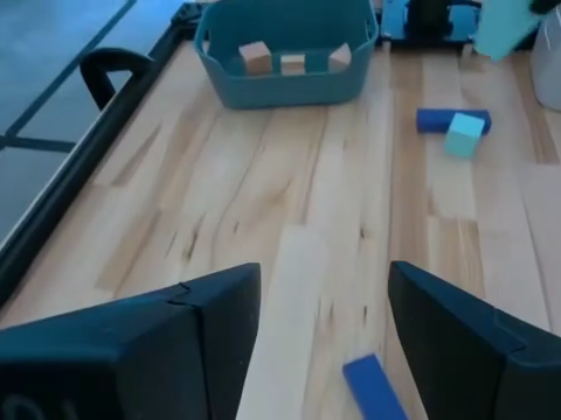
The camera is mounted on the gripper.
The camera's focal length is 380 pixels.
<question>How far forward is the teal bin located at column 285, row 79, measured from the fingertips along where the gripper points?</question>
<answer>355 mm</answer>
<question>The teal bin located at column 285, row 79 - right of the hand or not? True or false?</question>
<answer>false</answer>
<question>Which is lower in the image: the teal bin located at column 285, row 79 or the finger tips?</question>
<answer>the finger tips</answer>
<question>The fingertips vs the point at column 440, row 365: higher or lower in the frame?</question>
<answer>higher</answer>
